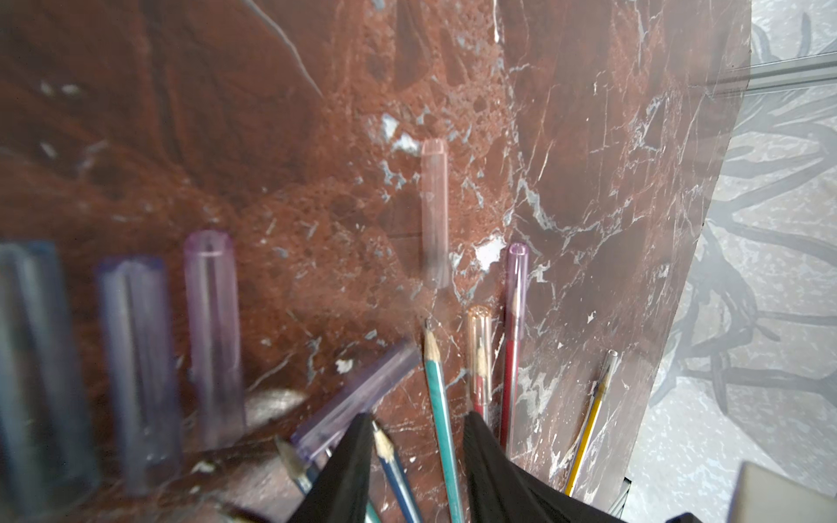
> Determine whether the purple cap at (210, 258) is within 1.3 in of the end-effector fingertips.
No.
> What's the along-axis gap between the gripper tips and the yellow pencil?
About 6.1 in.
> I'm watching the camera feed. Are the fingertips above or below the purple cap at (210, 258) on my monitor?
Below.
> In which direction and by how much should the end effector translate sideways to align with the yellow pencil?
7.6 in to the right.
